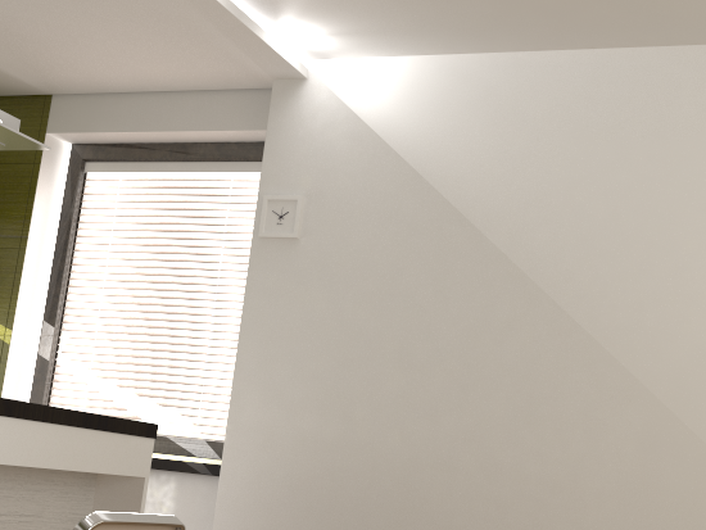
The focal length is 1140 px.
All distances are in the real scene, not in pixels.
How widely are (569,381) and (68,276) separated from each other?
102 inches

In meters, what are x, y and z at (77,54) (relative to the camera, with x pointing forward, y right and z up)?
(4.95, -1.17, 0.89)

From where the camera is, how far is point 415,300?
14.6ft

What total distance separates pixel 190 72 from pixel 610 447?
2401mm

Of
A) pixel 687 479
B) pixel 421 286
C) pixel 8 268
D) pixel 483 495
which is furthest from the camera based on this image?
pixel 8 268

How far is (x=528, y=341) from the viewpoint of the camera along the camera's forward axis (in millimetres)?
4240

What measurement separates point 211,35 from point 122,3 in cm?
37

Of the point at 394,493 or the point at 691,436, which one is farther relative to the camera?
the point at 394,493

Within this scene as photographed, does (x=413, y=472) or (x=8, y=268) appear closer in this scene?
(x=413, y=472)

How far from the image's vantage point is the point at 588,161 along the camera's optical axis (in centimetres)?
430

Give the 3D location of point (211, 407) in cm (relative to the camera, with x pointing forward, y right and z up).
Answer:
(507, -63, -63)

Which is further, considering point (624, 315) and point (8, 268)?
point (8, 268)

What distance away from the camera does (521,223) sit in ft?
14.3

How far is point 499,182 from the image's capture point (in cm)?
443

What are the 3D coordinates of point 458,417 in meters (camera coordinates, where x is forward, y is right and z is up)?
(4.28, 0.40, -0.58)

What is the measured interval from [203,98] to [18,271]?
1196 mm

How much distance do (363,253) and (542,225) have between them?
739 mm

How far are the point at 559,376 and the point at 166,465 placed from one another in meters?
1.73

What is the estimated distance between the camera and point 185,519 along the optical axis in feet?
15.7

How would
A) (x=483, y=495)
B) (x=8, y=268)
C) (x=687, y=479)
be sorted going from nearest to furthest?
(x=687, y=479) → (x=483, y=495) → (x=8, y=268)

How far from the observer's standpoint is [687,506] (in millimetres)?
3880

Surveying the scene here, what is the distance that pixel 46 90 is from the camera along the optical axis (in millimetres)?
5493

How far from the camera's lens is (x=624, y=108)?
4.29 m
